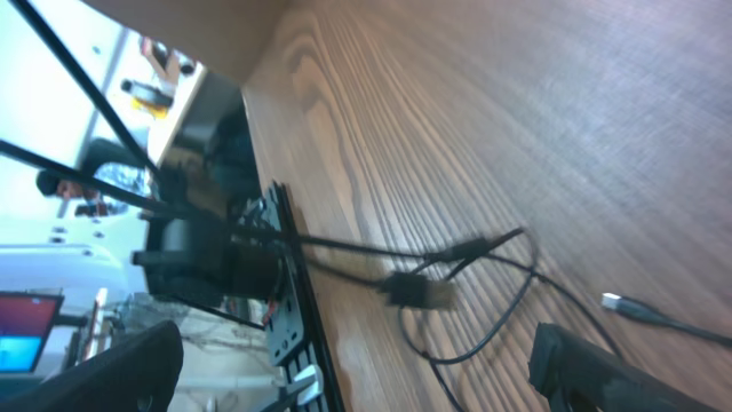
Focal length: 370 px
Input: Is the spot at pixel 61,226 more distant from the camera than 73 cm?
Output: no
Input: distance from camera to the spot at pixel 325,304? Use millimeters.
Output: Somewhere near 392 mm.
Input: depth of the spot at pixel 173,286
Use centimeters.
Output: Roughly 34.1 cm from the viewpoint.
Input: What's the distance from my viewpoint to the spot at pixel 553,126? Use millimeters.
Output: Roughly 256 mm.
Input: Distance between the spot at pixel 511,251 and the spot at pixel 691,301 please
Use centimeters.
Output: Somewhere around 9.6 cm.
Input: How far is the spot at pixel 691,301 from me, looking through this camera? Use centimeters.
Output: I'd estimate 17.9 cm.
